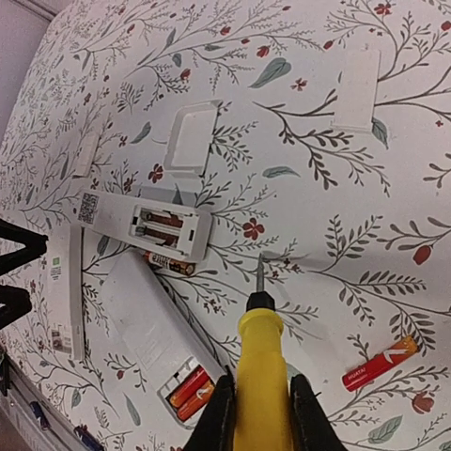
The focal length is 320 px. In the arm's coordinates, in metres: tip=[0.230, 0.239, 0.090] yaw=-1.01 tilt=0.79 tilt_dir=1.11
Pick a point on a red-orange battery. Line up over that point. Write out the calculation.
Red-orange battery: pixel (404, 348)
Where the gripper would land: (263, 388)
Error right in the picture ~ 0.040 m
Error up in the picture ~ 0.000 m
Picture right, in the arm's axes = (cos(yaw), sin(yaw)) = (cos(-1.01), sin(-1.01)) = (0.532, -0.847)
Picture up, in the arm's axes = (-sin(yaw), cos(yaw)) = (0.847, 0.532)
Move = error right * picture right + error up * picture up = 0.040 * (0.532, -0.847) + 0.000 * (0.847, 0.532) = (0.021, -0.034) m
Goal = tip + move = (0.230, 0.239) + (0.021, -0.034) = (0.251, 0.205) m
Distance to move = sqrt(0.021**2 + (-0.034)**2) = 0.040 m
Lined up before the move (within 0.02 m)? 0.040 >= 0.02, so no
